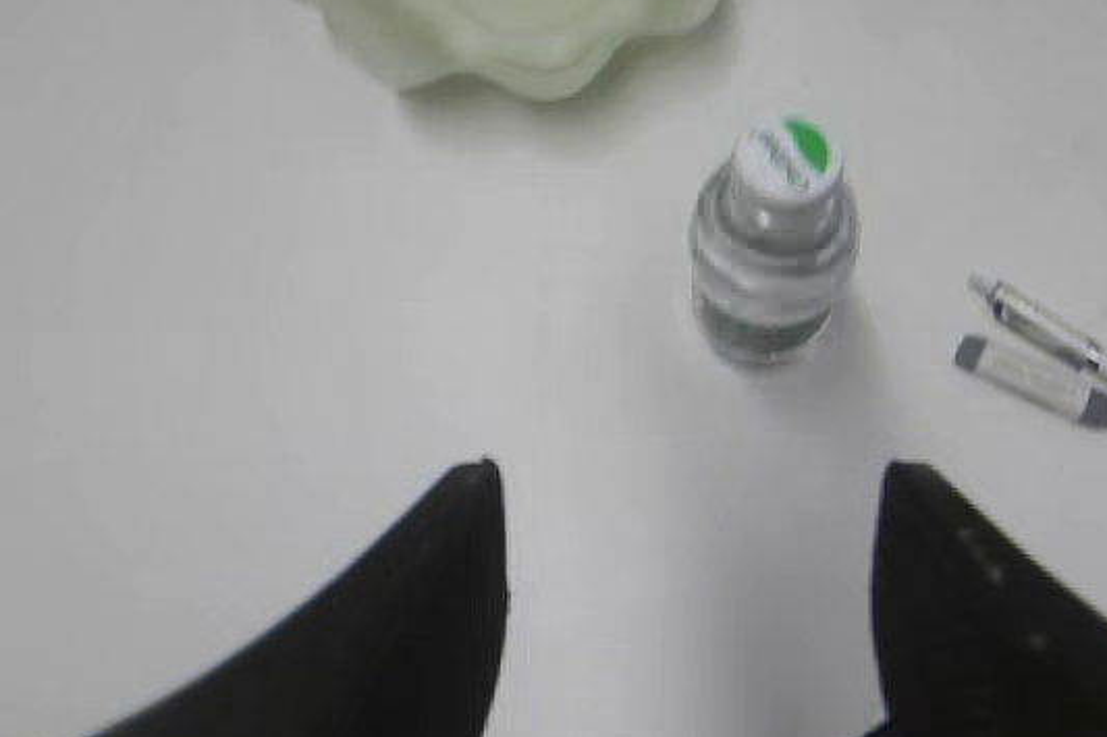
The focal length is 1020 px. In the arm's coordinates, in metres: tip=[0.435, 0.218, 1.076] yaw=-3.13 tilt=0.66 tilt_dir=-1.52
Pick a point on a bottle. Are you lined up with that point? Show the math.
Bottle: pixel (773, 246)
Where the gripper would land, going straight down: (693, 566)
Offset right in the image ~ 0.025 m
Offset up in the image ~ 0.095 m
Image right, in the arm's axes = (cos(yaw), sin(yaw)) = (cos(-3.13), sin(-3.13)) = (-1.000, -0.012)
Image up, in the arm's axes = (-sin(yaw), cos(yaw)) = (0.012, -1.000)
Move = offset right * image right + offset up * image up = 0.025 * (-1.000, -0.012) + 0.095 * (0.012, -1.000) = (-0.024, -0.095) m
Goal = tip + move = (0.435, 0.218) + (-0.024, -0.095) = (0.411, 0.123) m
Length of the move = sqrt((-0.024)**2 + (-0.095)**2) = 0.098 m
Lined up (within 0.02 m)? 0.098 >= 0.02, so no
